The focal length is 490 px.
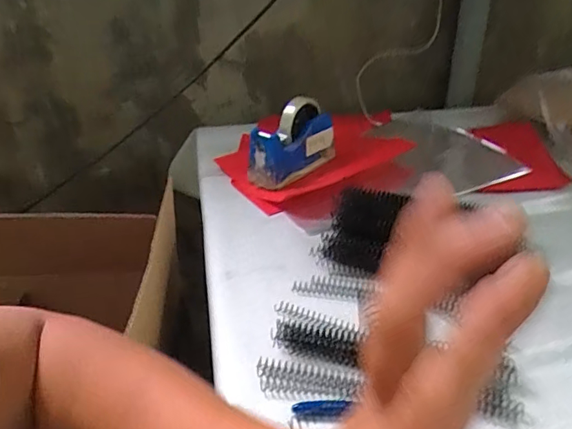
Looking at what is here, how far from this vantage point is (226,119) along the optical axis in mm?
1057

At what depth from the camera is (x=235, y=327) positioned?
505mm

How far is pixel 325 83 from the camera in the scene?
3.713 ft

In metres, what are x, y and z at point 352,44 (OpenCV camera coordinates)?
(0.149, -0.377, 1.094)

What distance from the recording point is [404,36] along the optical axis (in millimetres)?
1115

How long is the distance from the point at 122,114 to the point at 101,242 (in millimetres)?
452

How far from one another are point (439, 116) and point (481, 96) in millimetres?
186

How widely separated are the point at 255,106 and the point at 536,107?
1.777ft

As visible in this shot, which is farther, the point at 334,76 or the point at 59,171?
the point at 334,76

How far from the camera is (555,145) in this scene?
2.722ft

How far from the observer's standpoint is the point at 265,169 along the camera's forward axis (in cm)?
74.9

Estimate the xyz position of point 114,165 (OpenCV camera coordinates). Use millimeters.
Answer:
(-361, -103, 1035)

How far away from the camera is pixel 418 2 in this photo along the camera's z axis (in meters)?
1.054

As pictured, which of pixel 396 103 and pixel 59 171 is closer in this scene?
pixel 59 171

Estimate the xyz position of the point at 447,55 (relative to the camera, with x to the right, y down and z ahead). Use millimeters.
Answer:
(354, -348, 1080)

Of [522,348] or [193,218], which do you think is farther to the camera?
[193,218]

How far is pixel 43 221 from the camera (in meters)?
0.628

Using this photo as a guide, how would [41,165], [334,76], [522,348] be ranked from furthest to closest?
[334,76], [41,165], [522,348]

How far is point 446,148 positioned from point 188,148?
51.5 cm

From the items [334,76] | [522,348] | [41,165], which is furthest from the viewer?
[334,76]

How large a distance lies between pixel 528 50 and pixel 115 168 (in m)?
0.933

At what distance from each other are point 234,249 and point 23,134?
2.019 ft

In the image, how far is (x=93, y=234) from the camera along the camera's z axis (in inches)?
26.30
